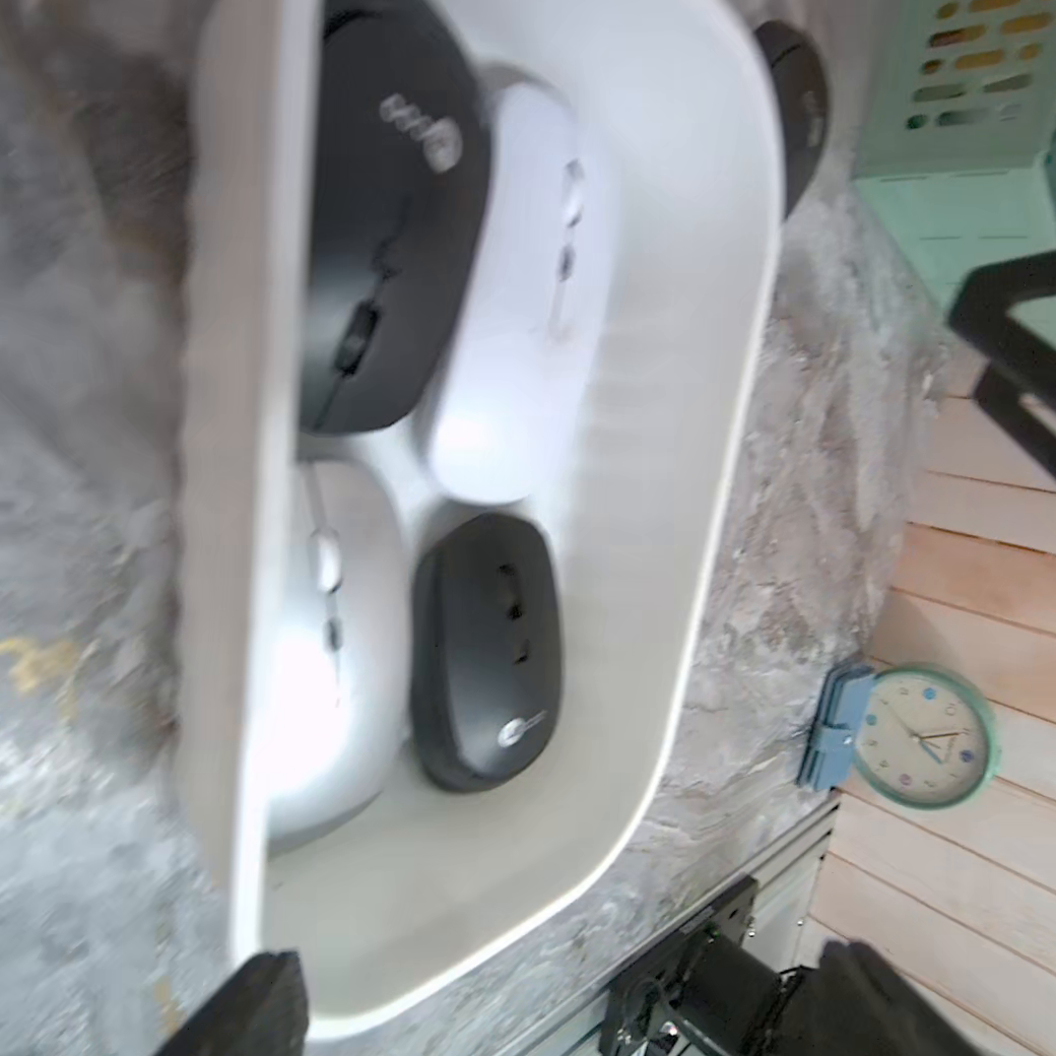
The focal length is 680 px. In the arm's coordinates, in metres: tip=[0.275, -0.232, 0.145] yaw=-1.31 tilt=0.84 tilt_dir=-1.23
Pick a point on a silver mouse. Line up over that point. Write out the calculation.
Silver mouse: pixel (349, 609)
Spot straight below the gripper: (188, 656)
Gap right in the picture: about 0.034 m
Gap up in the picture: about 0.006 m
Picture right, in the arm's axes = (cos(yaw), sin(yaw)) = (cos(-1.31), sin(-1.31)) = (0.258, -0.966)
Picture up, in the arm's axes = (-sin(yaw), cos(yaw)) = (0.966, 0.258)
Move = gap right * picture right + gap up * picture up = 0.034 * (0.258, -0.966) + 0.006 * (0.966, 0.258) = (0.015, -0.031) m
New position = tip + move = (0.275, -0.232) + (0.015, -0.031) = (0.290, -0.263) m
Distance to move = sqrt(0.015^2 + (-0.031)^2) = 0.034 m
Lined up already (within 0.02 m)? 0.034 >= 0.02, so no
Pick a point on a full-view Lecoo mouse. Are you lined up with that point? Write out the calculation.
Full-view Lecoo mouse: pixel (485, 580)
Spot straight below the gripper: (188, 656)
Gap right in the picture: about 0.085 m
Gap up in the picture: about -0.003 m
Picture right, in the arm's axes = (cos(yaw), sin(yaw)) = (cos(-1.31), sin(-1.31)) = (0.258, -0.966)
Picture up, in the arm's axes = (-sin(yaw), cos(yaw)) = (0.966, 0.258)
Move = gap right * picture right + gap up * picture up = 0.085 * (0.258, -0.966) + (-0.003) * (0.966, 0.258) = (0.019, -0.083) m
New position = tip + move = (0.275, -0.232) + (0.019, -0.083) = (0.294, -0.315) m
Distance to move = sqrt(0.019^2 + (-0.083)^2) = 0.085 m
Lined up (within 0.02 m)? 0.085 >= 0.02, so no
